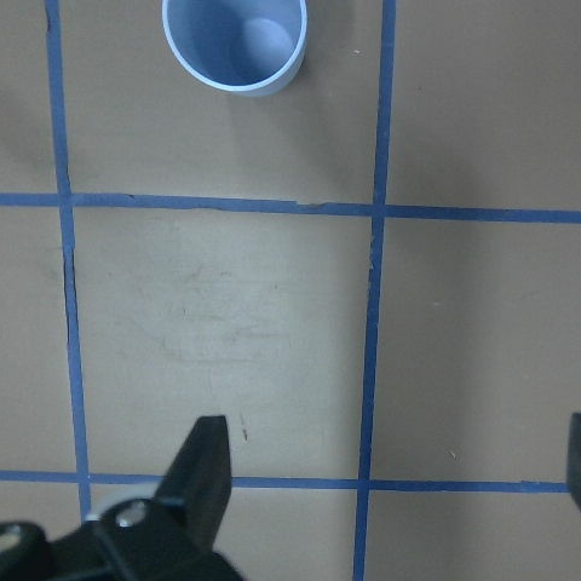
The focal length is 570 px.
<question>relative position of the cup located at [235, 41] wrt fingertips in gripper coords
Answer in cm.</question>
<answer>left: 11, up: 16, forward: 29</answer>
